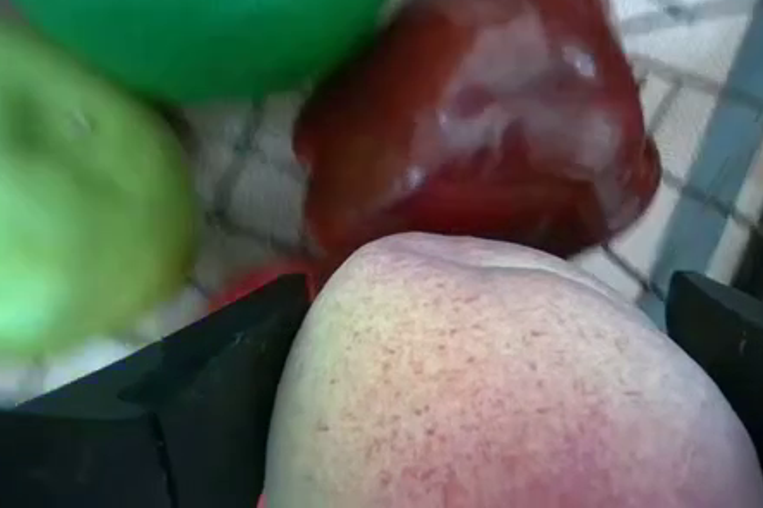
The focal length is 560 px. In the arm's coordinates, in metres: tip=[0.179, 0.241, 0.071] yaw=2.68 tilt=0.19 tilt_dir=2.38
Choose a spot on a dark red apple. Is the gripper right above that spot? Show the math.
Dark red apple: pixel (479, 112)
Going straight down, the gripper lands at: (465, 253)
Gap right in the picture ~ 0.003 m
Gap up in the picture ~ 0.032 m
Picture right, in the arm's axes = (cos(yaw), sin(yaw)) = (cos(2.68), sin(2.68)) = (-0.895, 0.445)
Picture up, in the arm's axes = (-sin(yaw), cos(yaw)) = (-0.445, -0.895)
Move = gap right * picture right + gap up * picture up = 0.003 * (-0.895, 0.445) + 0.032 * (-0.445, -0.895) = (-0.017, -0.027) m
Target = tip + move = (0.179, 0.241) + (-0.017, -0.027) = (0.162, 0.214) m
Length of the move = sqrt((-0.017)**2 + (-0.027)**2) = 0.032 m
Lined up (within 0.02 m)? 0.032 >= 0.02, so no
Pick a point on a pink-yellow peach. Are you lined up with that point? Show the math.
Pink-yellow peach: pixel (507, 388)
Going straight down, the gripper lands at: (465, 253)
Gap right in the picture ~ -0.008 m, ignoring height (the point only appears right of the landing spot because of the viewpoint)
Gap up in the picture ~ 0.013 m, ignoring height (the point only appears below the landing spot because of the viewpoint)
Picture right, in the arm's axes = (cos(yaw), sin(yaw)) = (cos(2.68), sin(2.68)) = (-0.895, 0.445)
Picture up, in the arm's axes = (-sin(yaw), cos(yaw)) = (-0.445, -0.895)
Move = gap right * picture right + gap up * picture up = -0.008 * (-0.895, 0.445) + 0.013 * (-0.445, -0.895) = (0.001, -0.015) m
Target = tip + move = (0.179, 0.241) + (0.001, -0.015) = (0.180, 0.226) m
Length of the move = sqrt(0.001**2 + (-0.015)**2) = 0.015 m
Lined up (within 0.02 m)? 0.015 < 0.02, so yes
